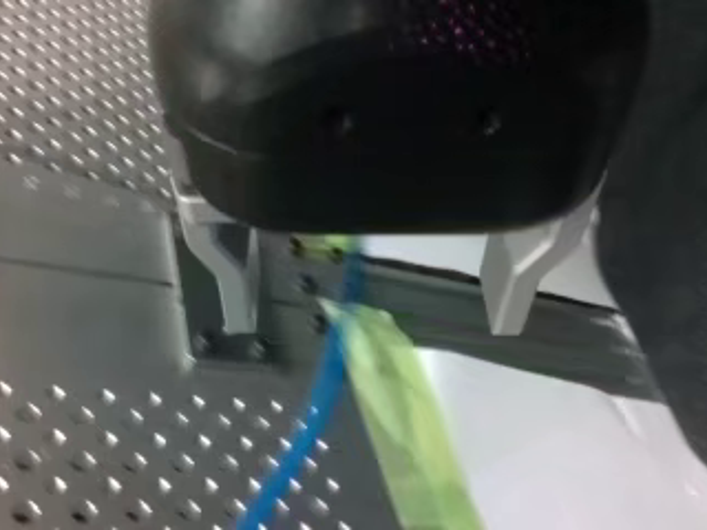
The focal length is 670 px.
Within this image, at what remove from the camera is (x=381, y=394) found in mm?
362

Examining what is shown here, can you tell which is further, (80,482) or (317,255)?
(317,255)

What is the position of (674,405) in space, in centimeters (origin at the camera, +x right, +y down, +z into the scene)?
(24.3, 10.7, 51.9)

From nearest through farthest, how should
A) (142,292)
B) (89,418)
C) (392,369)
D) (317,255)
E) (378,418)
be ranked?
(89,418) < (142,292) < (378,418) < (392,369) < (317,255)

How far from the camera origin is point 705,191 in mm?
550

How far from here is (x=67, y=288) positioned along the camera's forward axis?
30.7 centimetres

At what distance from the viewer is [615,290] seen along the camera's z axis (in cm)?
62.1

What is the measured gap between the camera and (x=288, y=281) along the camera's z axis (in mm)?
390

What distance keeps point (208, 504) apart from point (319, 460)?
0.061 meters

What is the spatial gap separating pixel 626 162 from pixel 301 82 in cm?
68.3

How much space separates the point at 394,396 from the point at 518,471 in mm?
84

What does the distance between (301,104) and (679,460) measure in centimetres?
49.3

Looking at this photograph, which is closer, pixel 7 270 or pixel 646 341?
pixel 7 270

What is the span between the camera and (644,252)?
2.010 feet

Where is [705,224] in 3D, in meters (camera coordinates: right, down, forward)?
(0.277, -0.032, 0.545)

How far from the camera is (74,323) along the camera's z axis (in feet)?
0.968

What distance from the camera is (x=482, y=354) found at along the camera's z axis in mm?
450

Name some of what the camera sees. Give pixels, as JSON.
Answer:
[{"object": "cable", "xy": [319, 398]}]
